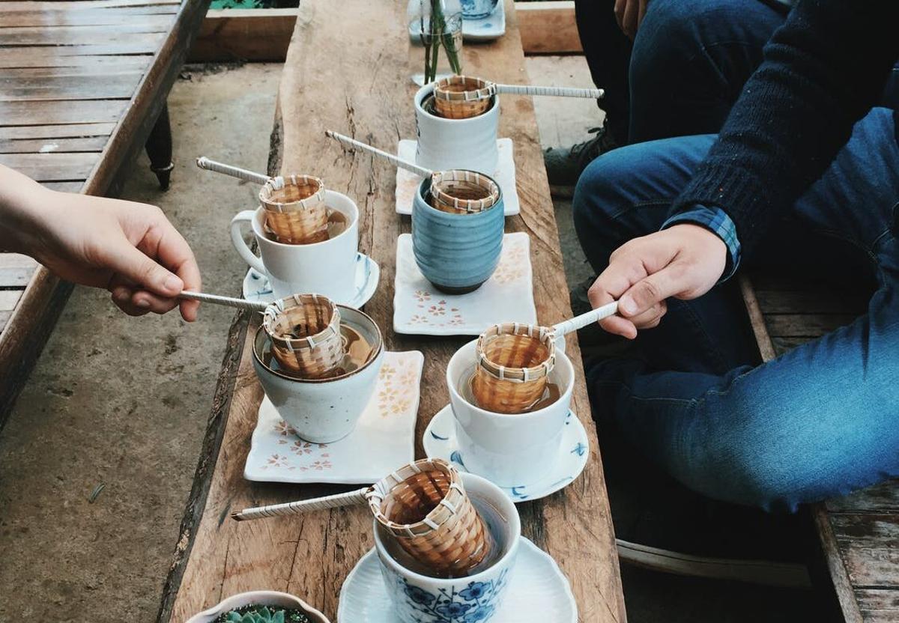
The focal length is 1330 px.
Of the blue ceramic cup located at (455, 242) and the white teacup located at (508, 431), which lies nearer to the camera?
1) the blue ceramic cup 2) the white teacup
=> 2) the white teacup
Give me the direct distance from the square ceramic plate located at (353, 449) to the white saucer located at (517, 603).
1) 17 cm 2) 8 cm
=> 1) 17 cm
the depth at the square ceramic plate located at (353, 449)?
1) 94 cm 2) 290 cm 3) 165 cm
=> 1) 94 cm
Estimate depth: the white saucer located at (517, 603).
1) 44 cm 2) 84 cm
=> 2) 84 cm
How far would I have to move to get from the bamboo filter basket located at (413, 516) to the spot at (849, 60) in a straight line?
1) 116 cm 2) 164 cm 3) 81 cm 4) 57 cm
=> 4) 57 cm
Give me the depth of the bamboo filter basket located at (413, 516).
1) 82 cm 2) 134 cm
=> 1) 82 cm
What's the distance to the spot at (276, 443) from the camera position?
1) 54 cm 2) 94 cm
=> 2) 94 cm
